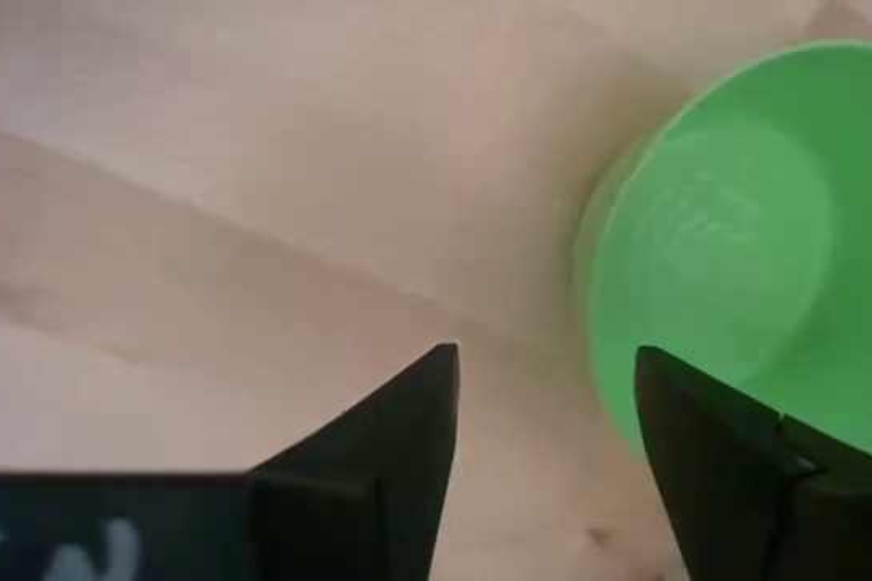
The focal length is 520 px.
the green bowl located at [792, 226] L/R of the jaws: right
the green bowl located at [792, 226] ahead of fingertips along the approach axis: 7.3 centimeters
